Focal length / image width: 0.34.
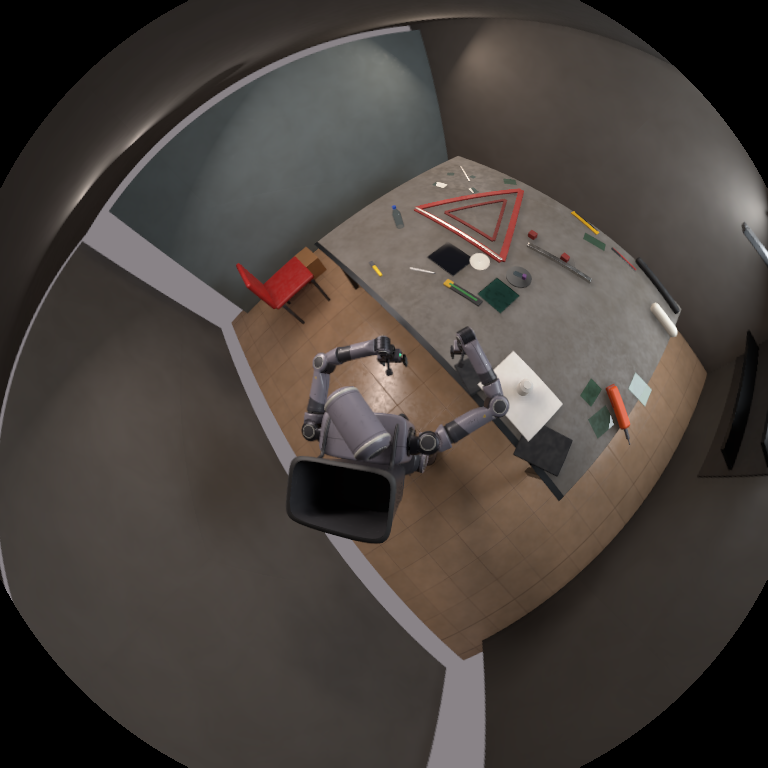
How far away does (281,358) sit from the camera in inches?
108.82

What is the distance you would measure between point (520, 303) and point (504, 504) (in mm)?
1540

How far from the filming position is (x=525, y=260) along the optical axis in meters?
1.480

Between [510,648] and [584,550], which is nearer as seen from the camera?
[510,648]

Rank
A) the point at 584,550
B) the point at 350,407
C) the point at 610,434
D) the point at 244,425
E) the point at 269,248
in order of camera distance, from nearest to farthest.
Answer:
1. the point at 350,407
2. the point at 610,434
3. the point at 584,550
4. the point at 244,425
5. the point at 269,248

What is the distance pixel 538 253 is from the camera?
1466 mm

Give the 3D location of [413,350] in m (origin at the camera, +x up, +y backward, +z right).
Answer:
(0.308, -2.361, 0.271)

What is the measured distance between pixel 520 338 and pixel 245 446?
2.357m

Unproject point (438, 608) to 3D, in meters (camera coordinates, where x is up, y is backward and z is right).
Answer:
(-1.998, -1.666, 0.485)

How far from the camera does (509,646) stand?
1.147 metres

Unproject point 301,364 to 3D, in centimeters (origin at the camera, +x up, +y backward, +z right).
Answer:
(20.7, -266.2, -87.7)

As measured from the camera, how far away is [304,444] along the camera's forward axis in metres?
2.414

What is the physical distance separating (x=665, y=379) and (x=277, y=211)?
181.48 inches

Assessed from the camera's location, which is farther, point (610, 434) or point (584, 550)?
point (584, 550)

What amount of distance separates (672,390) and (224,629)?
4.030 meters

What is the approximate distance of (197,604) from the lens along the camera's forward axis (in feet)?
2.282

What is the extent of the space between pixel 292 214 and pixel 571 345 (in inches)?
121.06

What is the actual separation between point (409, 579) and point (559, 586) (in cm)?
139.1

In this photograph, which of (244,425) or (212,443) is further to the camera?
(244,425)

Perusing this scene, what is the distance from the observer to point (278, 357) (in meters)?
2.781

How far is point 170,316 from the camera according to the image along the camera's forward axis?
2170 mm

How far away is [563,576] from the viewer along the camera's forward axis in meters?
1.438

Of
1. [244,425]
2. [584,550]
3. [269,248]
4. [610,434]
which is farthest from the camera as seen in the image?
[269,248]
